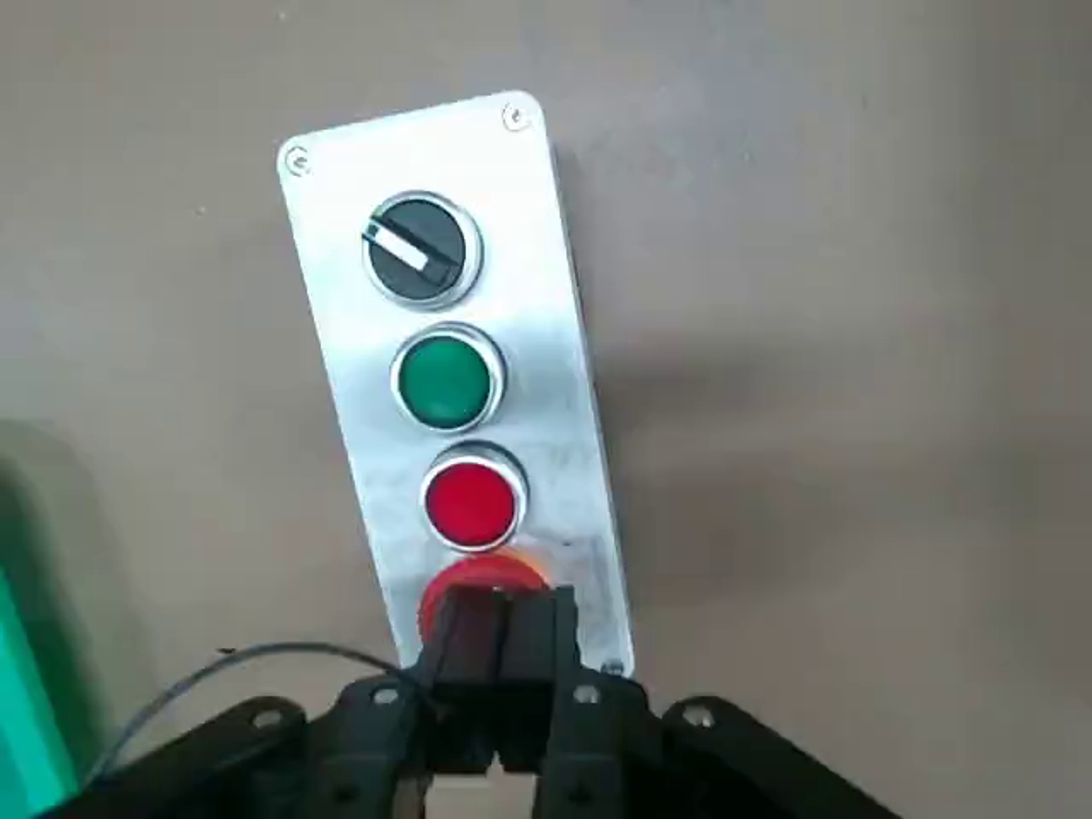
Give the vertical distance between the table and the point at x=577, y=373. Its height is 6.7 cm.
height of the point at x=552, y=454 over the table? It's 6.9 cm up.
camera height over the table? It's 24.2 cm up.
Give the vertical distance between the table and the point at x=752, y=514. It's 0.0 cm up.
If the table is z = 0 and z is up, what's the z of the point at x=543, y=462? It's 6.9 cm up.
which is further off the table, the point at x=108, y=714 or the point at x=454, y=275 The point at x=454, y=275 is higher.
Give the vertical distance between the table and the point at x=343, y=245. Its height is 6.9 cm.
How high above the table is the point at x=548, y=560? Its height is 7.0 cm.
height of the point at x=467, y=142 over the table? It's 6.9 cm up.
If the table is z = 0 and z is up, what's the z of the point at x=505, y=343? Its height is 6.9 cm.
